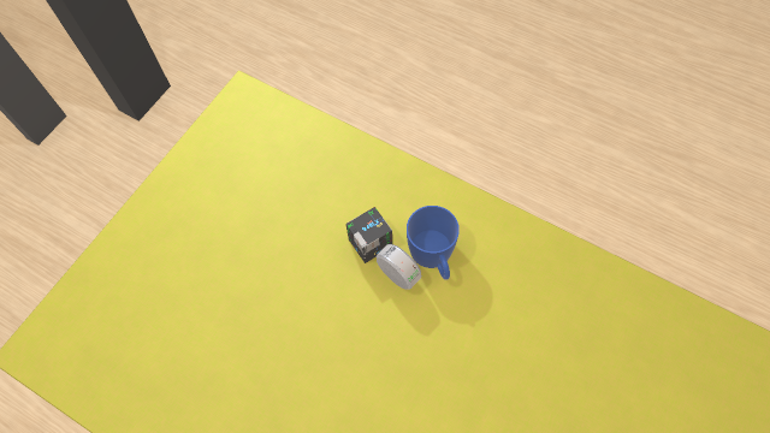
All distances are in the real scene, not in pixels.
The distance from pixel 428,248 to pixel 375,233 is 12 cm.
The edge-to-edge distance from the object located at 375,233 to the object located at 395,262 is 1 cm.
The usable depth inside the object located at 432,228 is 8 cm.
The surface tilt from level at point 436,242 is 0 degrees.
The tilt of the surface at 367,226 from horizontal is 0 degrees.
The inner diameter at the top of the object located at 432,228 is 9 cm.
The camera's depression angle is 64 degrees.
